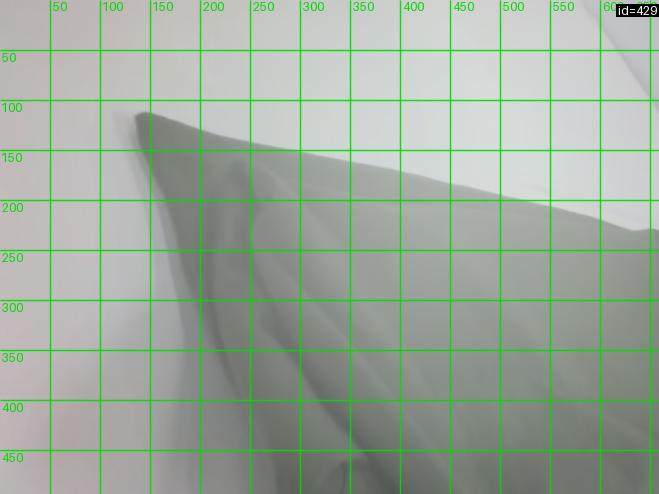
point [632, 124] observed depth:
77 centimetres
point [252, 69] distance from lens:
36 centimetres
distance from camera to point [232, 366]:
24 centimetres
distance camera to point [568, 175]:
56 centimetres
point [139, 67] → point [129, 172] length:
7 centimetres
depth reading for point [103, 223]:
25 centimetres
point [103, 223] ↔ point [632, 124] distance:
72 centimetres
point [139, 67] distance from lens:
31 centimetres
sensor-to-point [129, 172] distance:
27 centimetres
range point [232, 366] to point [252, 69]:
19 centimetres
